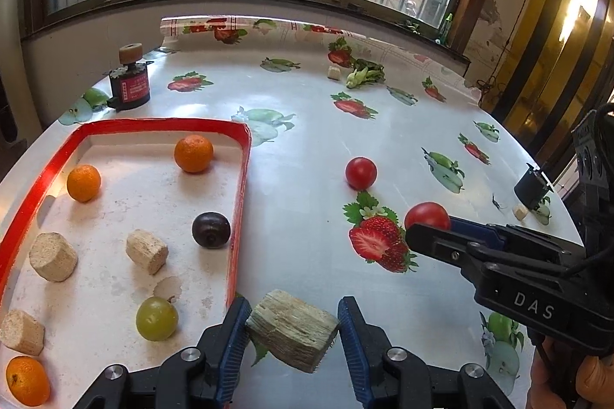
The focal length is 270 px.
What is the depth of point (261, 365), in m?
0.152
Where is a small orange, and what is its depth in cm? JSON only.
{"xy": [194, 150], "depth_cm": 21.4}
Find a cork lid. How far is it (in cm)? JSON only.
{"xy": [131, 53], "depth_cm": 23.8}
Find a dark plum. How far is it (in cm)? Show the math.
Position in the image: (211, 229)
Edge pixels: (211, 212), (211, 248)
Size in pixels = 248 - 212 = 36 px
True size ≈ 2.5 cm
Distance = focal length * true size / size in pixels = 270 * 2.5 / 36 = 18.8 cm
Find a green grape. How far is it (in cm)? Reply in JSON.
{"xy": [158, 317], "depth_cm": 13.5}
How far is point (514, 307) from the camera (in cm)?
7.8
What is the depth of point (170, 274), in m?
0.173
